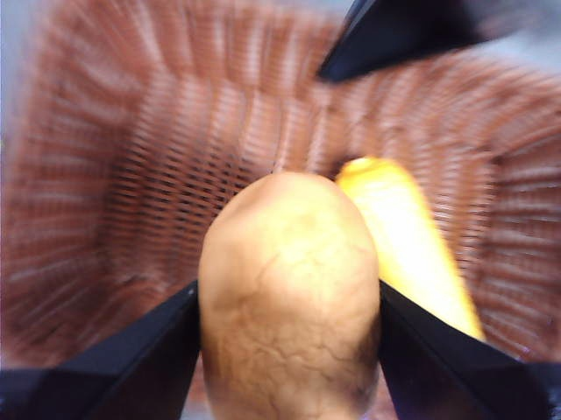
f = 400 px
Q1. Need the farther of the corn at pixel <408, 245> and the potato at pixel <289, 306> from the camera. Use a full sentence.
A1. Looking at the corn at pixel <408, 245> and the potato at pixel <289, 306>, the one further back is the corn.

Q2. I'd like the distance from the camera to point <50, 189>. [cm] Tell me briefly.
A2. The range from the camera to point <50, 189> is 19.2 cm.

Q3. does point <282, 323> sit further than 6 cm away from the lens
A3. yes

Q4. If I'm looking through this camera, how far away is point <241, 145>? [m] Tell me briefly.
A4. The depth of point <241, 145> is 0.235 m.

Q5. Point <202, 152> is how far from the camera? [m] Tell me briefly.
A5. The camera sees point <202, 152> at a depth of 0.233 m.

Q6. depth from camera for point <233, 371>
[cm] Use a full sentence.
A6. Relative to the camera, point <233, 371> sits at a depth of 9.6 cm.

